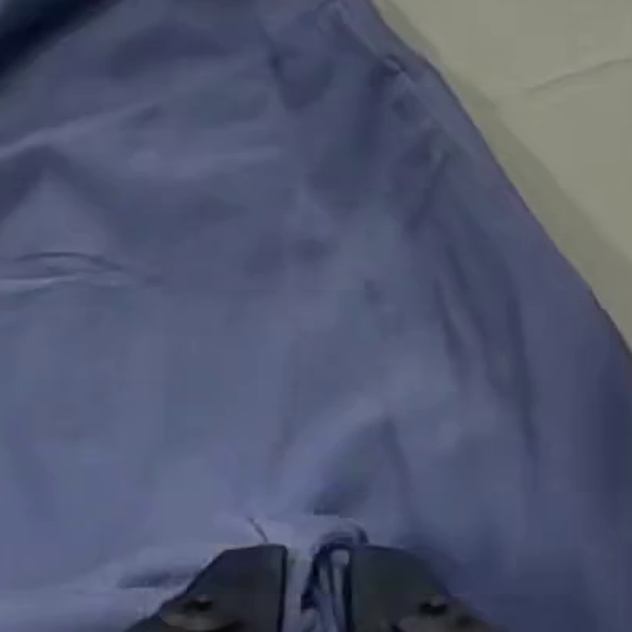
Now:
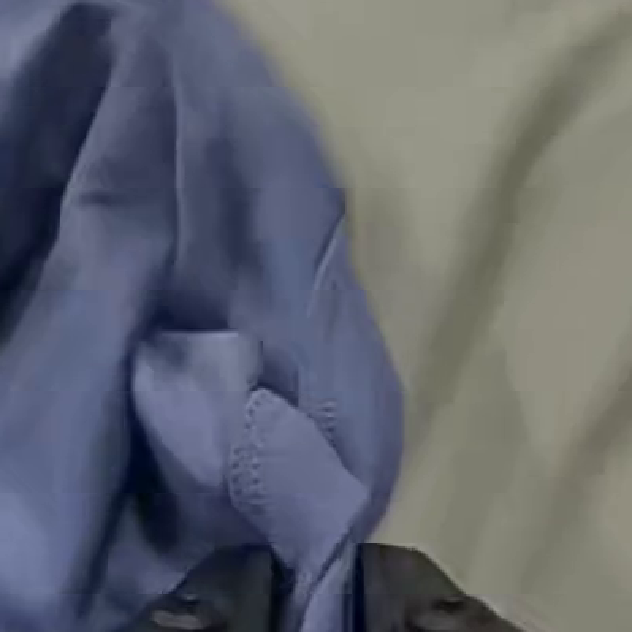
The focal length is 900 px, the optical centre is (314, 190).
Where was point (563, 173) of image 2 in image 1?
out of view
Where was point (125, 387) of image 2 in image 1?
out of view
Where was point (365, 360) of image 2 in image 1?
out of view
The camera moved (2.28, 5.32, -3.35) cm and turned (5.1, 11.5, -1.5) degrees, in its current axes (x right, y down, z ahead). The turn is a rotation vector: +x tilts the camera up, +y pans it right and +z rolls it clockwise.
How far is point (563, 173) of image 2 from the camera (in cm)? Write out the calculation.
Same point in image 1: out of view, so can't triangulate
Estimated depth: about 20.5 cm
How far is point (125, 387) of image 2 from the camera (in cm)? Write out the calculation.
Same point in image 1: out of view, so can't triangulate
Estimated depth: about 15.2 cm
